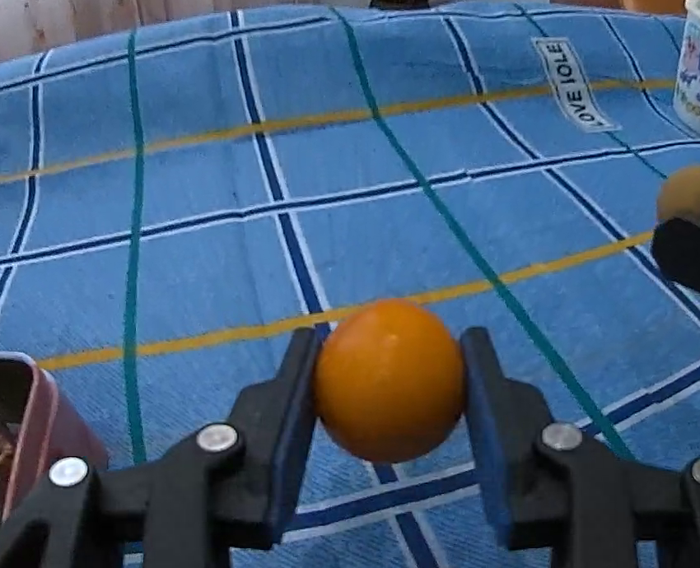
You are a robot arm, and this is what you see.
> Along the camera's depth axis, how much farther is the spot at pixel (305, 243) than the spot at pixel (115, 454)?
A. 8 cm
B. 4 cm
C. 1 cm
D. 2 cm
A
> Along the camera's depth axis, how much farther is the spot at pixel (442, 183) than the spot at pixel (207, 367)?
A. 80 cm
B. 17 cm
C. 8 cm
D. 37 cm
C
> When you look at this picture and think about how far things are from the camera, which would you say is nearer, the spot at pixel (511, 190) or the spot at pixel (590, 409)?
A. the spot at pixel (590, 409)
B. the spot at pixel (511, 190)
A
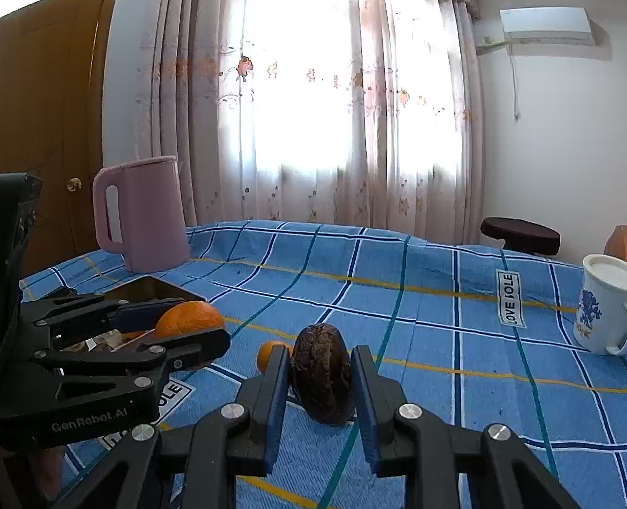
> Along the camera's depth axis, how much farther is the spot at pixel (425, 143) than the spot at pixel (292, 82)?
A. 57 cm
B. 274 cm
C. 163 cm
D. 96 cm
A
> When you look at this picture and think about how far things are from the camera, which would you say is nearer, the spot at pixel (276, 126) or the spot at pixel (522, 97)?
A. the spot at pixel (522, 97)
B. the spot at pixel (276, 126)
B
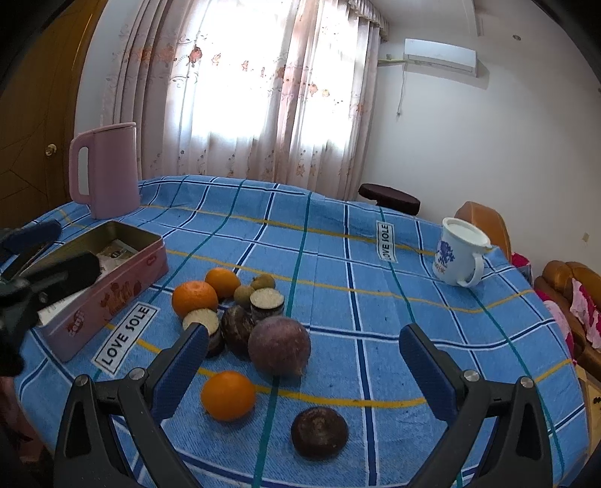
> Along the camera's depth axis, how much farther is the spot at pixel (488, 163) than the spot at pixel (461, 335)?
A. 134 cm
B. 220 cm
A
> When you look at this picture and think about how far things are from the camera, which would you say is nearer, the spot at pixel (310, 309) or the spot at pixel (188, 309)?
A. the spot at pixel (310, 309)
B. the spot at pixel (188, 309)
B
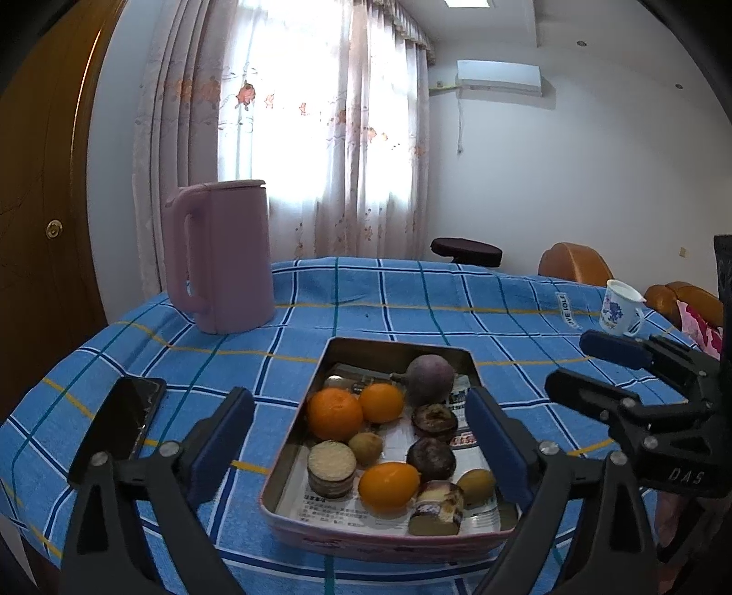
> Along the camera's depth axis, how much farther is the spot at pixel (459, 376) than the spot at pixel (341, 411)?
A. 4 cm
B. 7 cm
B
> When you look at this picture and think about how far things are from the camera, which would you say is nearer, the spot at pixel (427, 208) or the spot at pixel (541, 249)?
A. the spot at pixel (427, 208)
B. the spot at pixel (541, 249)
B
